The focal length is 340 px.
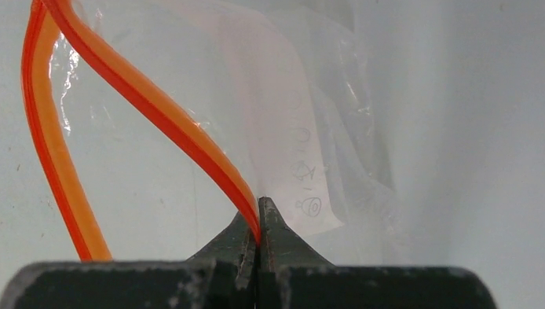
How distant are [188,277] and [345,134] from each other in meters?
0.31

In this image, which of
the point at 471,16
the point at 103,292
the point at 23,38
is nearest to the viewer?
the point at 103,292

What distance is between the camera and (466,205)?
1.169 feet

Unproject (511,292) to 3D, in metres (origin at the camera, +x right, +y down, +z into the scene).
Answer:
(0.258, 0.148, 0.365)

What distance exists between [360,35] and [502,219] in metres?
0.25

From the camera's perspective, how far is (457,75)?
0.35 meters

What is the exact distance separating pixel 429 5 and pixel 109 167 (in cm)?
35.0

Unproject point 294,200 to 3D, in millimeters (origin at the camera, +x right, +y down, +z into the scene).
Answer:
(21, 44, 321)

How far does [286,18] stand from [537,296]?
39.9 centimetres

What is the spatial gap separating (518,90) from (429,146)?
120mm

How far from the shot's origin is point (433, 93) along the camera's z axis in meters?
0.35

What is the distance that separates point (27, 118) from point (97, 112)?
0.06 meters

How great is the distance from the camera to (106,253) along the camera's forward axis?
297mm

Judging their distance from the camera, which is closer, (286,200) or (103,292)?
(103,292)

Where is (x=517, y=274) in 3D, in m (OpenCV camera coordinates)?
(0.265, 0.130, 0.367)

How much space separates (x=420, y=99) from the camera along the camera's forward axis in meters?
0.35

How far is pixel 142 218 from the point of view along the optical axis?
11.88 inches

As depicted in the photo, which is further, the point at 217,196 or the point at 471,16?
the point at 471,16

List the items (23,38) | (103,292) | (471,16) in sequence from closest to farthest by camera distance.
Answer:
(103,292), (23,38), (471,16)

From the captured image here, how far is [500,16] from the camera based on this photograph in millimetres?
364

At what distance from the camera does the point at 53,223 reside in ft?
0.95

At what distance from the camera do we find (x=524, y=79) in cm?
36.9

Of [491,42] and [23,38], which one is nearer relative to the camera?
[23,38]
